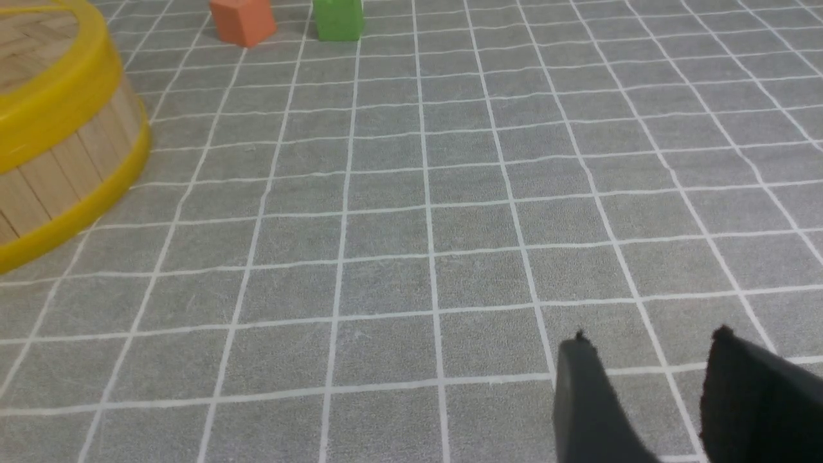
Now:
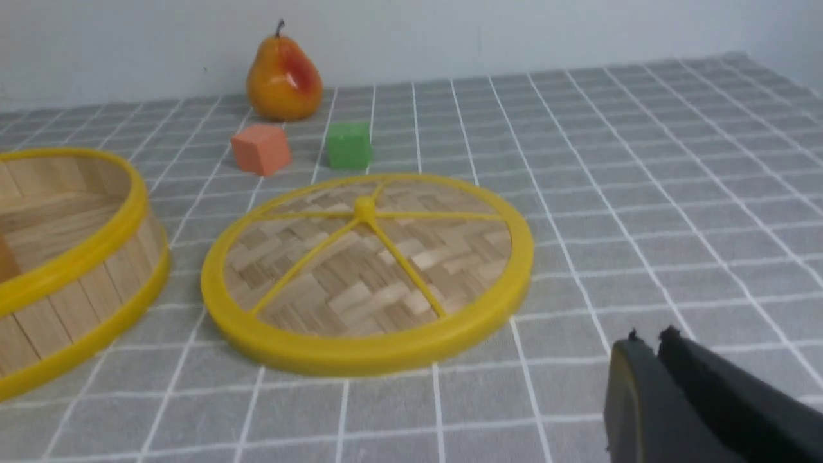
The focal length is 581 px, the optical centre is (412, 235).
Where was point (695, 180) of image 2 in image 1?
[711, 57]
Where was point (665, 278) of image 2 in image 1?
[674, 160]
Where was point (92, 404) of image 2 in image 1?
[77, 283]
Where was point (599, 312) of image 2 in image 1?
[603, 196]
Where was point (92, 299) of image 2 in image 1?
[68, 175]
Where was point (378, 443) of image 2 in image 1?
[373, 324]
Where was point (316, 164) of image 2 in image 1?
[303, 35]
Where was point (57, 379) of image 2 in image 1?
[39, 258]
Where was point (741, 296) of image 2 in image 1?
[752, 181]
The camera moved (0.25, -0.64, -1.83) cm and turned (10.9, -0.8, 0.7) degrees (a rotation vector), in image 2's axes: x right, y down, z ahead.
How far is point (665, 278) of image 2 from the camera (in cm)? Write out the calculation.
In image 1: (674, 160)
Lens distortion: small
With the camera's turn undone = (674, 160) rotated by (-10.9, 0.8, -0.7) degrees = (682, 268)
Disparity in x = 682 - 665 = 17 px
Pixels from centre = 682 - 412 = 270 px
Depth = (focal length * move right - pixels from centre * move ahead) / disparity = (581 * 0.25 - 270 * (-1.83)) / 17 = (145.25 - (-494.1)) / 17 = 639.35 / 17 = 37.6 cm
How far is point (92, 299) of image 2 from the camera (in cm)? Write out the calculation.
In image 1: (68, 175)
Lens distortion: small
With the camera's turn undone = (68, 175) rotated by (-10.9, 0.8, -0.7) degrees = (79, 290)
Disparity in x = 79 - 92 = -13 px
Pixels from centre = 79 - 412 = -333 px
Depth = (focal length * move right - pixels from centre * move ahead) / disparity = (581 * 0.25 - (-333) * (-1.83)) / (-13) = (145.25 - 609.39) / (-13) = -464.14 / (-13) = 35.7 cm
